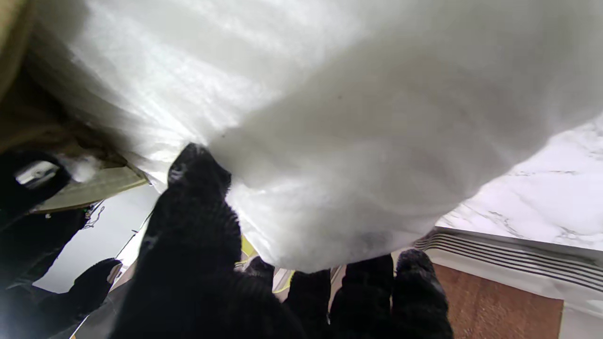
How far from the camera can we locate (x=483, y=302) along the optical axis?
356 mm

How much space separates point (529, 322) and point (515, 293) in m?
0.04

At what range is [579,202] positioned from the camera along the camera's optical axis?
0.25m

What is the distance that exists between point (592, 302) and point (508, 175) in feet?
0.66

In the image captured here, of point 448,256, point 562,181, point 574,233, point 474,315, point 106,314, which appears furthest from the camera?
point 106,314

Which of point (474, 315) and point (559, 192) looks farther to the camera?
point (474, 315)

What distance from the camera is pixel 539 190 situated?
10.45 inches

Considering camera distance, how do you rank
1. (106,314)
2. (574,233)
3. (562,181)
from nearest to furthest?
(562,181) < (574,233) < (106,314)

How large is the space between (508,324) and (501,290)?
0.04 meters

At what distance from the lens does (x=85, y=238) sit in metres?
3.69

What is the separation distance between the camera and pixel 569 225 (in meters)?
0.28

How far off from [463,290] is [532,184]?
19.6cm

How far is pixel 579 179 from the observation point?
233 mm

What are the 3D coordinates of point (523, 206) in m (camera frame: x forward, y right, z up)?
(0.296, 0.264, -0.031)

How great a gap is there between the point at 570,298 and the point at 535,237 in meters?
0.08

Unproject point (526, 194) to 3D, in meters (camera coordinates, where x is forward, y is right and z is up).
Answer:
(0.278, 0.252, -0.015)

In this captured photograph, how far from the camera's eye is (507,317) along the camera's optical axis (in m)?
0.33

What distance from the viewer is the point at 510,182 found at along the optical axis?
0.28 meters

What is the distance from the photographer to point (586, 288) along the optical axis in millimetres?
306

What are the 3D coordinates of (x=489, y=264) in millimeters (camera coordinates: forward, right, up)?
(379, 288, -126)

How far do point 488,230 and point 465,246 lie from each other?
5.8 centimetres

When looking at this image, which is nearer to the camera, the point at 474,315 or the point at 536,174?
the point at 536,174

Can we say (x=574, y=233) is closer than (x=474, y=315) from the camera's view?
Yes
